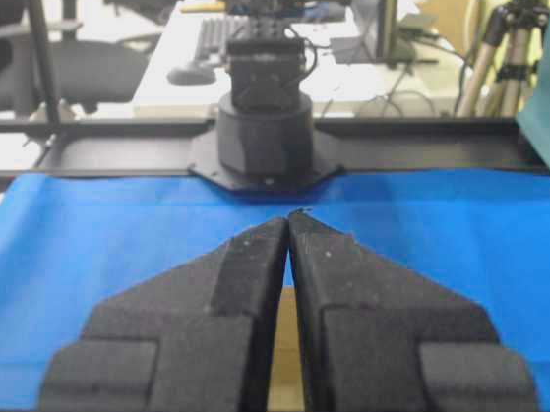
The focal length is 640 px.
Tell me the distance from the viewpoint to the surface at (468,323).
9.0 cm.
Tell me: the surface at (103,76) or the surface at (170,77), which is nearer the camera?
The surface at (170,77).
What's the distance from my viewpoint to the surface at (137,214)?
71.1 cm.
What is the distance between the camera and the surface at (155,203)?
73.3 cm.
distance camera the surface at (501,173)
75.8 cm.
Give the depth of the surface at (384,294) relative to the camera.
10.1 cm.
